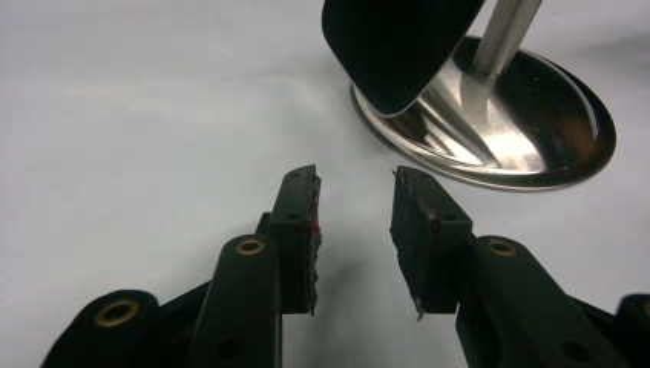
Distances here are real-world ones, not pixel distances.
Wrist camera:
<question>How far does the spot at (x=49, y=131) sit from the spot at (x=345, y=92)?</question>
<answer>15.6 centimetres</answer>
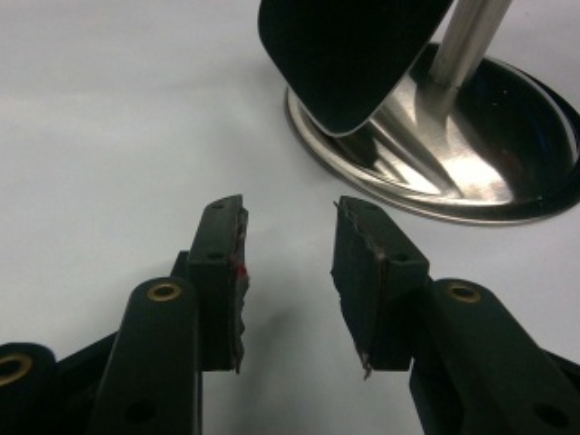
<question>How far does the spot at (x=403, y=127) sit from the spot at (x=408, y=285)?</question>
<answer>12.1 centimetres</answer>
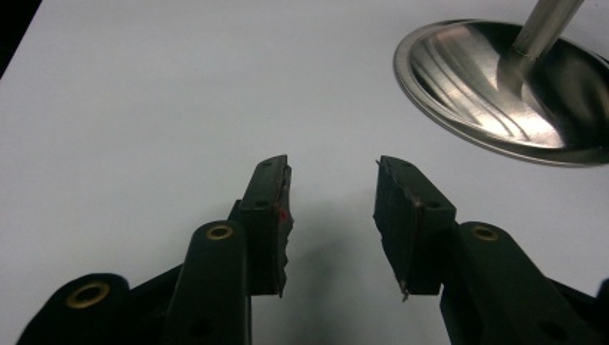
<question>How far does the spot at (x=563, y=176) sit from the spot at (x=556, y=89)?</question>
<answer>6.2 centimetres</answer>
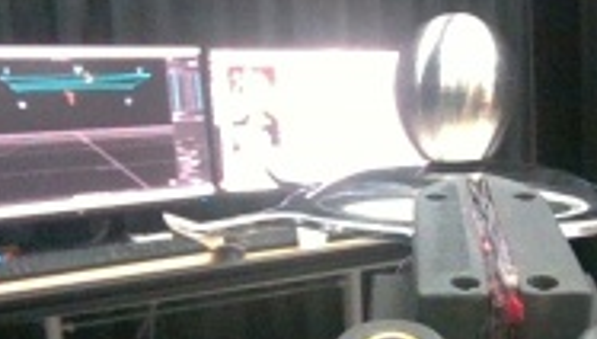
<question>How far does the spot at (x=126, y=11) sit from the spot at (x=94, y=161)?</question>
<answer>60.4 centimetres</answer>
